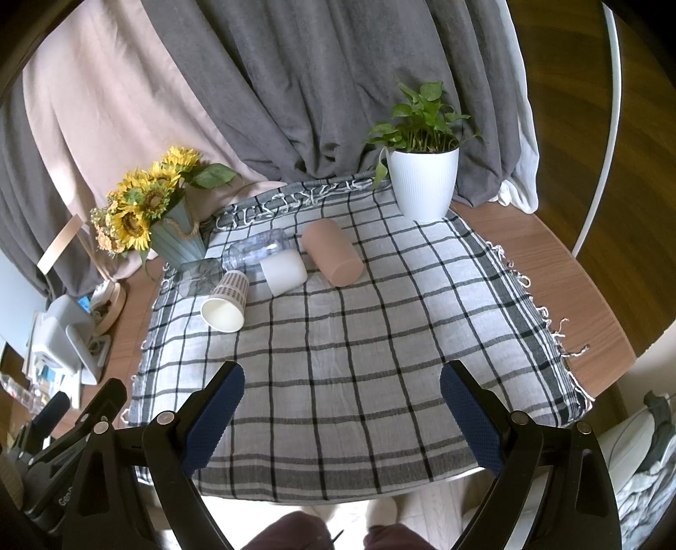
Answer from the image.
The camera is separated from the spot at [285, 473] by 25cm.
Looking at the spot at [244, 105] and the spot at [361, 395], the one further back is the spot at [244, 105].
The distance from the pink cup at [332, 253] to the spot at [244, 105] is 36cm.
Comparing how far the spot at [280, 140] and the pink cup at [332, 253] are from the camera, the farther is the spot at [280, 140].
Seen from the camera, the spot at [249, 134] lies at a depth of 47cm.
Along the depth axis, the spot at [213, 177] lies beyond the spot at [321, 240] by 6cm.
